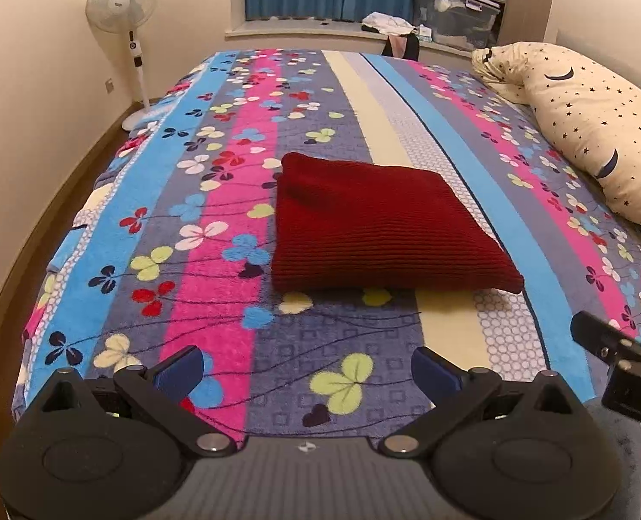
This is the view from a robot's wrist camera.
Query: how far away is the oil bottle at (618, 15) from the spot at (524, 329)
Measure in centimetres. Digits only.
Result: Not in view.
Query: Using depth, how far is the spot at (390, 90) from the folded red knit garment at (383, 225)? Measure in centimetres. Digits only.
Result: 87.8
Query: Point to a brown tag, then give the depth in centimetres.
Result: Brown tag not visible.
